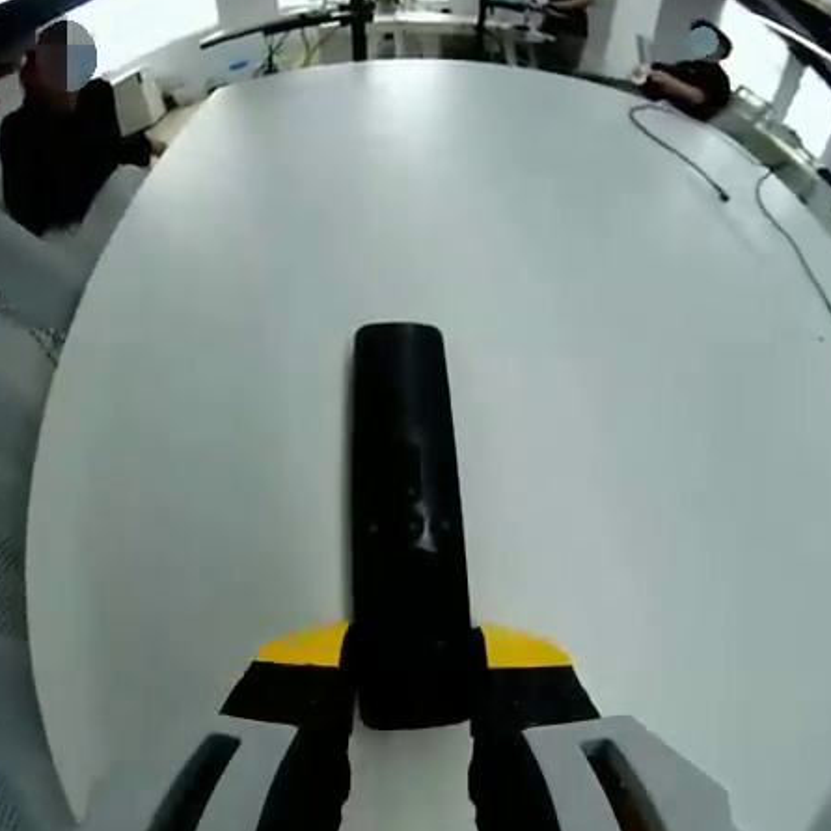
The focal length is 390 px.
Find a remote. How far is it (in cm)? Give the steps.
Location: (408, 515)
Endpoints: (351, 526), (462, 524)
Size in the image = sqrt((462 - 351)^2 + (526 - 524)^2) = 111 px
Actual size: about 3.7 cm
Distance from the camera = focal length * actual size / size in the image = 390 * 3.7 / 111 = 13.0 cm
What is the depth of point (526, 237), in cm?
21.2
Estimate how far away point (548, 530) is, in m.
0.14
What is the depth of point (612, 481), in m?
0.15
